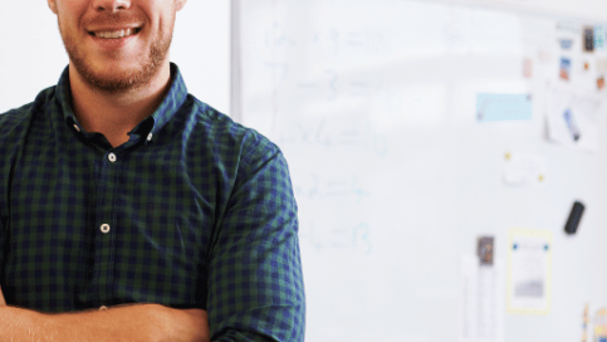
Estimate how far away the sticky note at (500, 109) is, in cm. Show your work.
Edges: (476, 107), (532, 107)
Actual size across the view ~ 19.2 cm
Size in the image = 532 - 476 = 56 px
Focal length ~ 750 px
Distance = focal length * actual size / size in the image = 750 * 19.2 / 56 = 257.1 cm
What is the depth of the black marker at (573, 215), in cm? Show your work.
Edges: (581, 201), (567, 235)
Actual size across the view ~ 13.0 cm
Size in the image = sqrt((581 - 567)**2 + (235 - 201)**2) = 37 px
Distance = focal length * actual size / size in the image = 750 * 13.0 / 37 = 263.5 cm
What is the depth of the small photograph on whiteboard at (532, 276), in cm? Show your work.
Edges: (530, 230), (528, 314)
Actual size across the view ~ 28.5 cm
Size in the image = sqrt((530 - 528)**2 + (314 - 230)**2) = 84 px
Distance = focal length * actual size / size in the image = 750 * 28.5 / 84 = 254.5 cm
